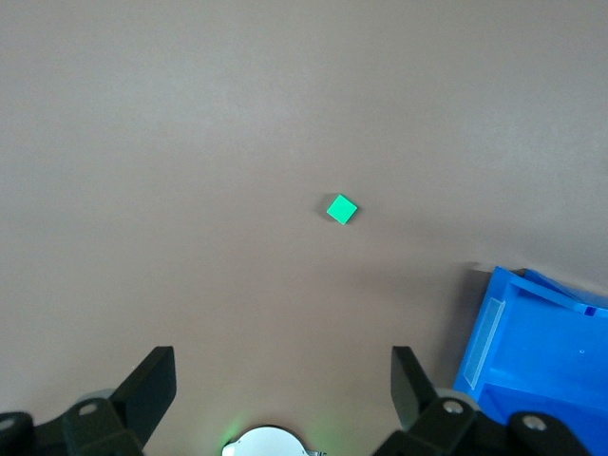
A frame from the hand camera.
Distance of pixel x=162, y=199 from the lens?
64.0 cm

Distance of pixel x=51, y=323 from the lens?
70.3 cm

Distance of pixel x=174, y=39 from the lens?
58.8 cm

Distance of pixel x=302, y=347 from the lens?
67.3 cm

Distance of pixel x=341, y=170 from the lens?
60.8 cm

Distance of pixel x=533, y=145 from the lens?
57.8 cm

